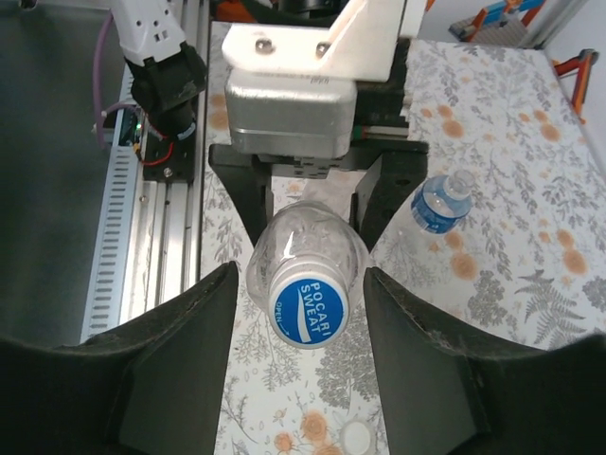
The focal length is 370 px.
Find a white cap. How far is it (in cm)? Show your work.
Pixel: (358, 438)
Edges: (340, 436), (375, 436)
Apparent size = 375 - 340 = 35 px
Physical size: about 4.2 cm
Distance from the camera = focal length * physical size / apparent size = 370 * 4.2 / 35 = 44.4 cm
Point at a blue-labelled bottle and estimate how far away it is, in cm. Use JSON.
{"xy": [308, 264], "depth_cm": 13.7}
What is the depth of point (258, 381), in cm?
44.4
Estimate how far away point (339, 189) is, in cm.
57.6
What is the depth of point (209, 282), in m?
0.121
